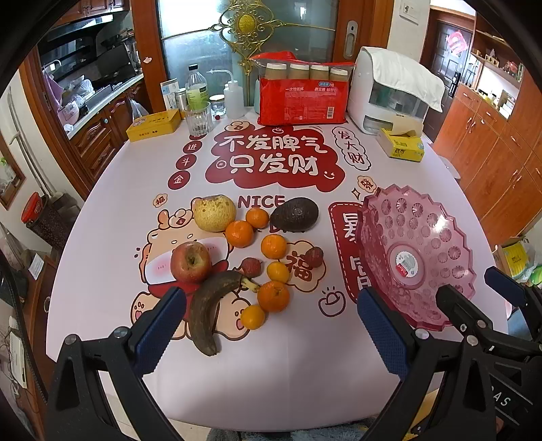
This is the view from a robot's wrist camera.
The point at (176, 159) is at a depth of 48 centimeters.
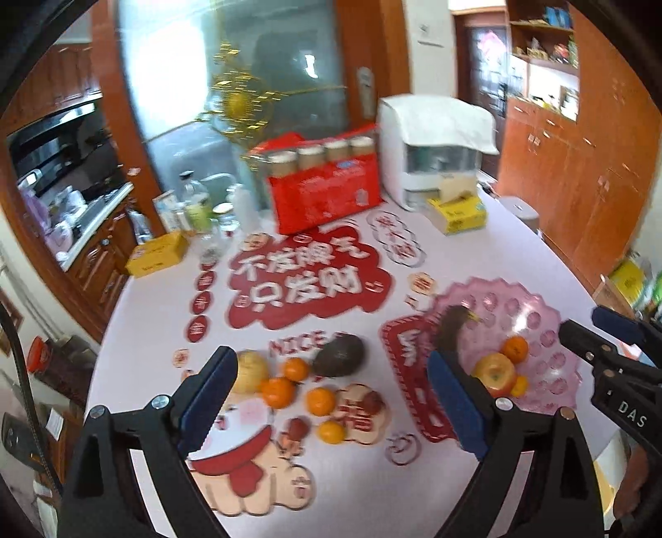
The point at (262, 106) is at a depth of 54 centimeters.
